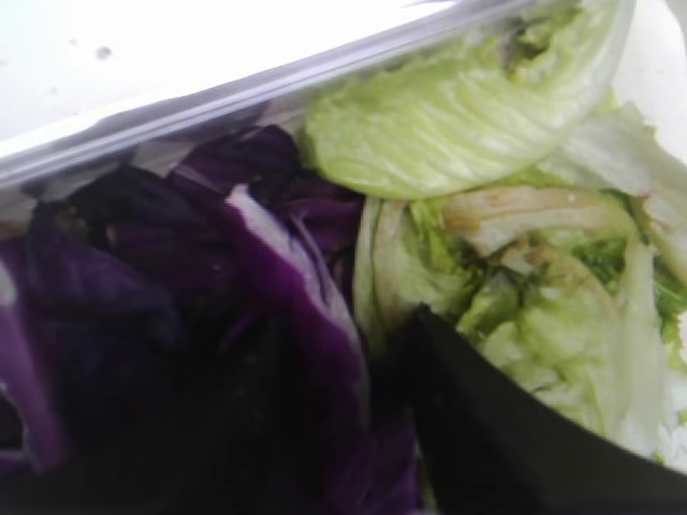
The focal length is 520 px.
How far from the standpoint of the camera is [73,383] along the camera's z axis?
9.9cm

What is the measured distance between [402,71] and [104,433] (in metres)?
0.092

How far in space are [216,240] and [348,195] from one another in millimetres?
32

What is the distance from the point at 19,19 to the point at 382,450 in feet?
0.408

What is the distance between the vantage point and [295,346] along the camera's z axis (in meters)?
0.116

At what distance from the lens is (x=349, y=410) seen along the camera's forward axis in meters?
0.116

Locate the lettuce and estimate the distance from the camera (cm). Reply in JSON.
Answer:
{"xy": [462, 141], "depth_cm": 11.5}

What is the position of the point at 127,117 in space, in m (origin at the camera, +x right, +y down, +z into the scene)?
(-0.038, -0.020, 0.094)

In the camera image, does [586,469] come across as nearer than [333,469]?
Yes

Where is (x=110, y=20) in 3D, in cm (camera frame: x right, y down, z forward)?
(-5.3, -4.8, 12.1)

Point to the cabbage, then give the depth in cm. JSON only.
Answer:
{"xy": [279, 279], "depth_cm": 11.3}

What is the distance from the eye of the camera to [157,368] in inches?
4.13

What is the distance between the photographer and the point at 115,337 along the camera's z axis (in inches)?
4.05

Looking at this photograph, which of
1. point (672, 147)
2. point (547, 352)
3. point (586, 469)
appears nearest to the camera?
point (586, 469)

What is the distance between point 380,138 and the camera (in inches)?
4.40

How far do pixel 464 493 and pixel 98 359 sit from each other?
2.76 inches

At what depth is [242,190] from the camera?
0.362ft

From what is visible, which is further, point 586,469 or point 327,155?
point 327,155

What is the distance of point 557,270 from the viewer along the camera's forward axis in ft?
0.383
